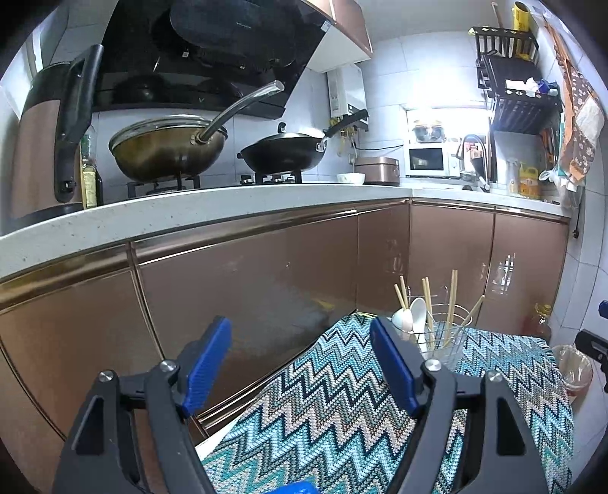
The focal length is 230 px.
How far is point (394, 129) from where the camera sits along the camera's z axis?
1.504 metres

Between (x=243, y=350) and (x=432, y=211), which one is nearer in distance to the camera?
(x=243, y=350)

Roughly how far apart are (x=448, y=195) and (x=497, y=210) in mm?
264

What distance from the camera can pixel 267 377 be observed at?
45.2cm

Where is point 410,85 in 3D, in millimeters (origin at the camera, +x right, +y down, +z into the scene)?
(847, -1316, 1296)

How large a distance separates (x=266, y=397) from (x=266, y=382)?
0.112 m

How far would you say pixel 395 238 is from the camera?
0.932 meters

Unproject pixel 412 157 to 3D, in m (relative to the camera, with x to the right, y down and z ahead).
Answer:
(0.817, -0.726, 1.465)

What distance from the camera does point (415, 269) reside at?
3.764ft

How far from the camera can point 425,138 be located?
1349mm

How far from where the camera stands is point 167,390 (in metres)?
0.062

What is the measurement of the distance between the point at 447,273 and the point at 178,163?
1221 millimetres

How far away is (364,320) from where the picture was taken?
1.880 ft

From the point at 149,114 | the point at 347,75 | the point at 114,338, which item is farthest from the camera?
the point at 347,75

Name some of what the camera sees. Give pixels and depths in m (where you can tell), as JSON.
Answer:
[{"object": "bin", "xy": [573, 368]}, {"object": "white counter", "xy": [189, 212], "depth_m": 0.284}]

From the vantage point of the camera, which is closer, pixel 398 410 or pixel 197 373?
pixel 197 373

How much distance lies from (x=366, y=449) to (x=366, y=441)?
15mm

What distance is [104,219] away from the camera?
0.196 metres
